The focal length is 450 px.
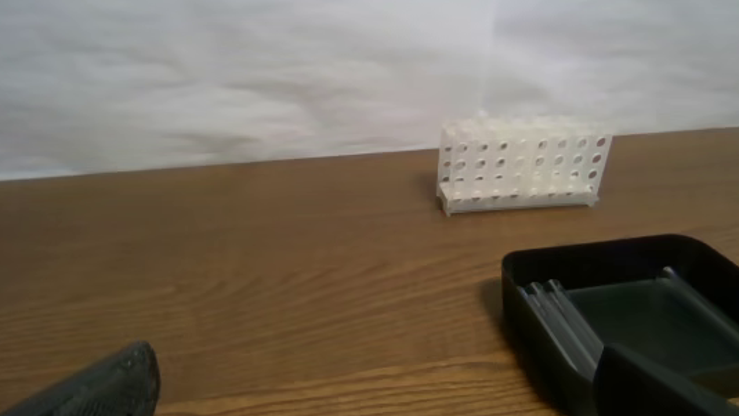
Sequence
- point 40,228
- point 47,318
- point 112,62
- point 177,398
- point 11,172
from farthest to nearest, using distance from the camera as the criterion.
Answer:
point 11,172, point 112,62, point 40,228, point 47,318, point 177,398

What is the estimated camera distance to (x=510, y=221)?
487mm

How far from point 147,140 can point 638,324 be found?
1.943ft

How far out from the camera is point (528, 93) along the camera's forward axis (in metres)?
0.65

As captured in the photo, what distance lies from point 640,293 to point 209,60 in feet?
1.75

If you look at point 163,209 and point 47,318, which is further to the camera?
point 163,209

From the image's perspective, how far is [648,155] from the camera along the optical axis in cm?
64.0

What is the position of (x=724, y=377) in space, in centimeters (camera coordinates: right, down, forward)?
(22.0, 10.5, 27.1)

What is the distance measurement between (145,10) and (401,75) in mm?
319

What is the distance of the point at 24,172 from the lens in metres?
0.59

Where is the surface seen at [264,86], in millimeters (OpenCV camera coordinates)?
(-136, -158, 581)

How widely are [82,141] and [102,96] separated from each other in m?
0.07

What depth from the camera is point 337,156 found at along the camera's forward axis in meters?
0.64

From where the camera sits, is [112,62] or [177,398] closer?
[177,398]

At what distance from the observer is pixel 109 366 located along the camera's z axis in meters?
0.08

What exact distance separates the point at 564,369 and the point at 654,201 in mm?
351

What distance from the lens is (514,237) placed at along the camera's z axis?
45.9 centimetres

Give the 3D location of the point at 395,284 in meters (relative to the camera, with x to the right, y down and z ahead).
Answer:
(0.023, 0.067, 0.395)

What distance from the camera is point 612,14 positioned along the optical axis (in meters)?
0.61

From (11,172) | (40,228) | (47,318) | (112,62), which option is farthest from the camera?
(11,172)

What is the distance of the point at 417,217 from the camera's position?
49.3cm

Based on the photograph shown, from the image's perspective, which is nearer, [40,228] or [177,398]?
[177,398]

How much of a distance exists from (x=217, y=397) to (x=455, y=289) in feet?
0.67
